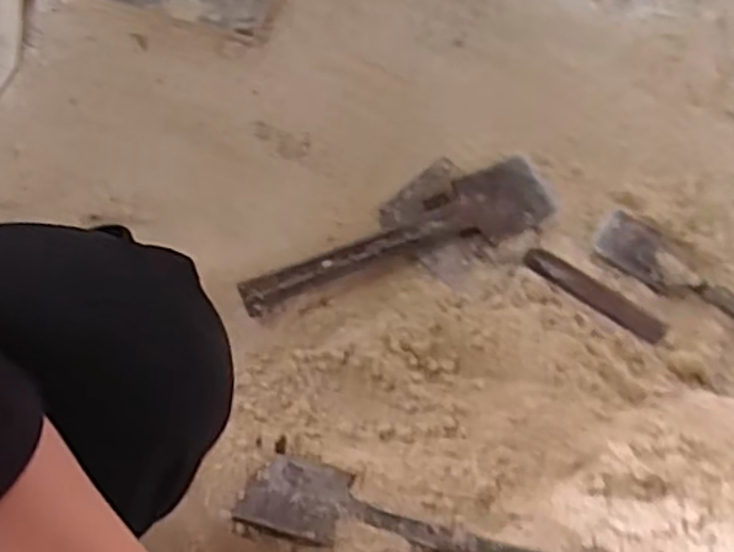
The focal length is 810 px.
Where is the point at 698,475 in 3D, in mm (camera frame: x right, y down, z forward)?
(245, 152, 661)

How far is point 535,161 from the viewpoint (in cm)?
88.7

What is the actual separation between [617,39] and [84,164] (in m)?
0.604

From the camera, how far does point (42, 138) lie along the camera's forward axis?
77.1cm

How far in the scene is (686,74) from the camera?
965mm

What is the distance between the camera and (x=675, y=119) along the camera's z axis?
93.6cm

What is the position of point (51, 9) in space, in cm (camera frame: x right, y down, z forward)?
(-33.8, -28.5, 82.9)

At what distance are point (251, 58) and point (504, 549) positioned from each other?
54.2 cm

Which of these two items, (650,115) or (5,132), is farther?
(650,115)

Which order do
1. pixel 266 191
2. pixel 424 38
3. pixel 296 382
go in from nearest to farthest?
pixel 296 382, pixel 266 191, pixel 424 38

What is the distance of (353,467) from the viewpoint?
0.698 metres

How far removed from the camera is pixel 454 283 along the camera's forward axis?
2.692 feet

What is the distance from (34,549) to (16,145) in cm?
58.6

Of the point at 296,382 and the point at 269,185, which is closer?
the point at 296,382

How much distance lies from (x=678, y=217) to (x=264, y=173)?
0.422m

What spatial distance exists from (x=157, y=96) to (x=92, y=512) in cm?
60.0

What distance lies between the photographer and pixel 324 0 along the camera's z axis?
902 mm

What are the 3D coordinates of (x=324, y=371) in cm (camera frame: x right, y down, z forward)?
(-4.3, 8.9, 75.5)

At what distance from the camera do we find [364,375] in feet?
2.481

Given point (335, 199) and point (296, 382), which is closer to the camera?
point (296, 382)

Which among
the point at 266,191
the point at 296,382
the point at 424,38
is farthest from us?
the point at 424,38

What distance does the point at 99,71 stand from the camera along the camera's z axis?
0.819 meters

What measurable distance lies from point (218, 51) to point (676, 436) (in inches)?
22.26
